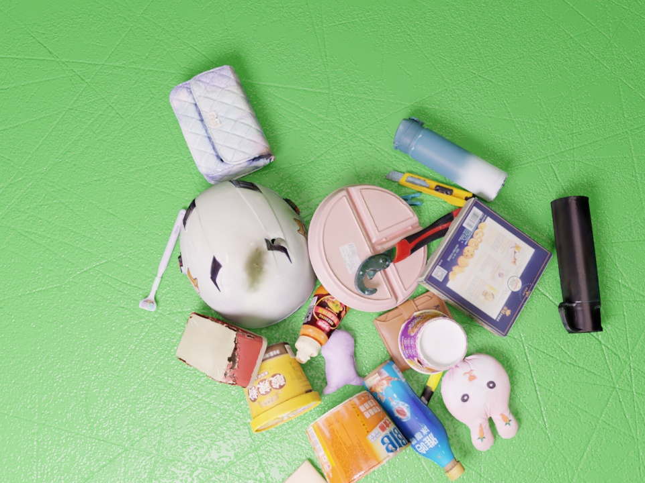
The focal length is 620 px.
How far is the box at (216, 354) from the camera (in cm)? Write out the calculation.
Opposite edges: (181, 337), (259, 366)
Real span parallel to the image plane: about 13.4 cm
Span in pixels = sqrt((259 - 181)^2 + (366 - 337)^2) = 83 px
Depth = focal length * real span / span in pixels = 620 * 13.4 / 83 = 100.1 cm
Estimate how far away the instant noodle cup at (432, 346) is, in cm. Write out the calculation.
Opposite edges: (398, 342), (467, 342)
Real span parallel to the image plane: about 11.5 cm
Span in pixels = 467 - 398 = 69 px
Depth = focal length * real span / span in pixels = 620 * 11.5 / 69 = 103.3 cm
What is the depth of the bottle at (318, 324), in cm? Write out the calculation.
Opposite edges: (335, 298), (295, 358)
Real span parallel to the image plane: about 12.2 cm
Span in pixels = sqrt((335 - 295)^2 + (358 - 298)^2) = 72 px
Depth = focal length * real span / span in pixels = 620 * 12.2 / 72 = 105.1 cm
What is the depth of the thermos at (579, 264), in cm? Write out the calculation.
Opposite edges: (571, 195), (581, 333)
Real span parallel to the image plane: about 24.6 cm
Span in pixels = sqrt((581 - 571)^2 + (333 - 195)^2) = 138 px
Depth = focal length * real span / span in pixels = 620 * 24.6 / 138 = 110.5 cm
